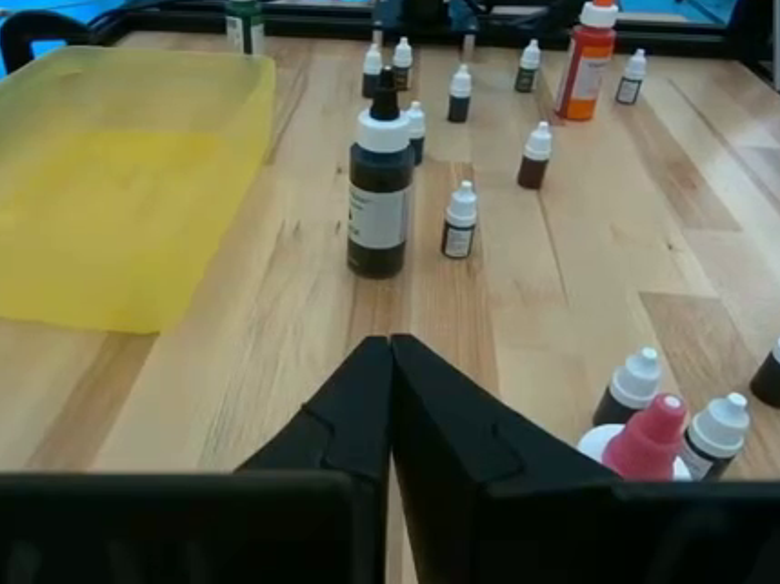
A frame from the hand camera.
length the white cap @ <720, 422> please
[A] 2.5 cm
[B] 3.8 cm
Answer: A
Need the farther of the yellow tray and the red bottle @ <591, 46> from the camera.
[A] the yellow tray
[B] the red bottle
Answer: B
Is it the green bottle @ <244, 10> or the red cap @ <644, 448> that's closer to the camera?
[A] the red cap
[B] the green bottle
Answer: A
